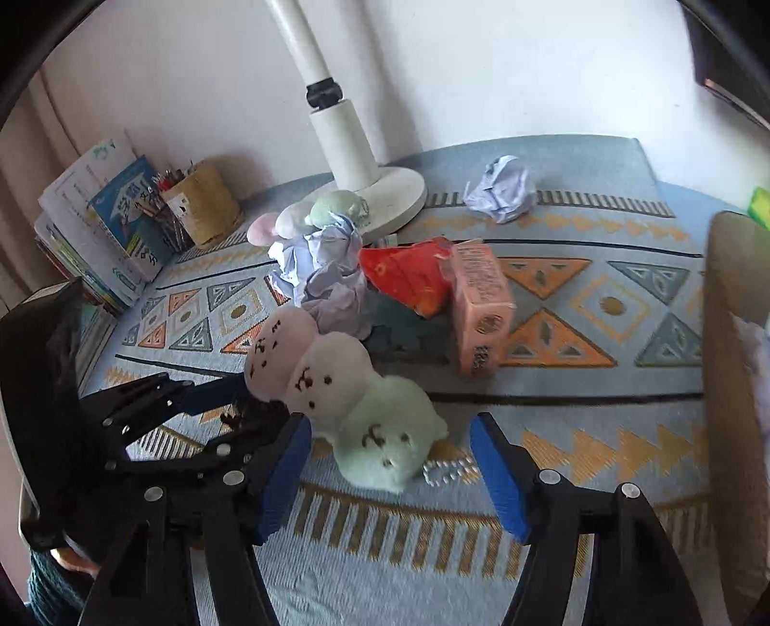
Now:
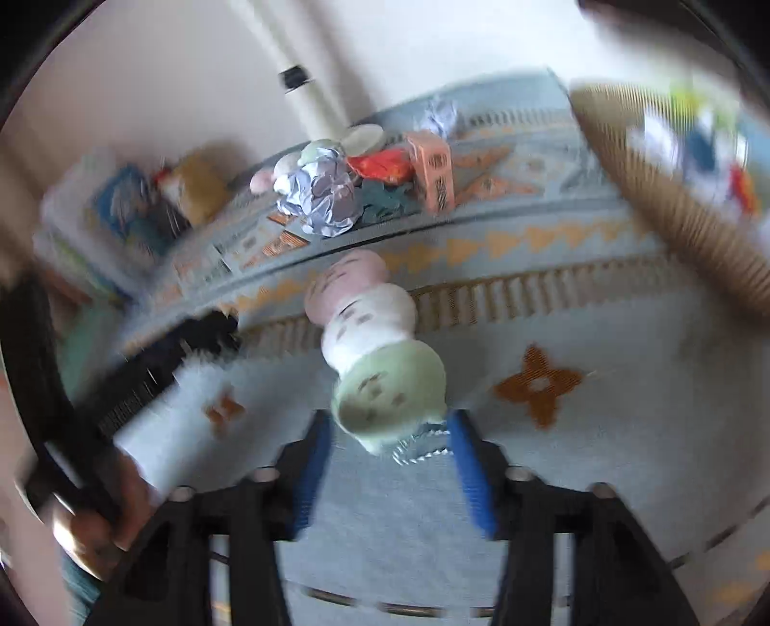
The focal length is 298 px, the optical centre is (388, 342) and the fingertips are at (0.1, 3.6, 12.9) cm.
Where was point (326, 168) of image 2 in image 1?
[331, 255]
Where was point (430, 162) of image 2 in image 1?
[477, 324]
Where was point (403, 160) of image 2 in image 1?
[439, 278]
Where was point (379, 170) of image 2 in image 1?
[402, 288]
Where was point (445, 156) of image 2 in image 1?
[501, 318]
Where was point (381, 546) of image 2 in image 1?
out of view
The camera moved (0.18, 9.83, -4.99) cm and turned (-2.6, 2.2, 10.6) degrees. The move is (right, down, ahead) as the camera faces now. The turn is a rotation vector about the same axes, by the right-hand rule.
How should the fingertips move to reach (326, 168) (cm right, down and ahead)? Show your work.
Same point in image 1: (331, 255)
Lens distortion: too large to triangulate
Depth: about 23.7 cm
Right of the camera: about -5.8 cm
Down from the camera: about -16.0 cm
Offset = (right, down, depth) - fingertips = (-5.8, -16.0, 23.7) - (0.1, 3.6, 12.9) = (-5.9, -19.6, 10.8) cm
If I closed now, would that point be between the fingertips? no
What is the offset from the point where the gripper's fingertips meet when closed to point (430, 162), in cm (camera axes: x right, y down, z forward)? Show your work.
Same point in image 1: (477, 324)
Lens distortion: too large to triangulate
Depth: about 16.8 cm
Right of the camera: about 2.7 cm
Down from the camera: about -11.8 cm
Offset = (right, down, depth) - fingertips = (2.7, -11.8, 16.8) - (0.1, 3.6, 12.9) = (2.6, -15.4, 3.9) cm
If I closed now, would that point be between the fingertips? no
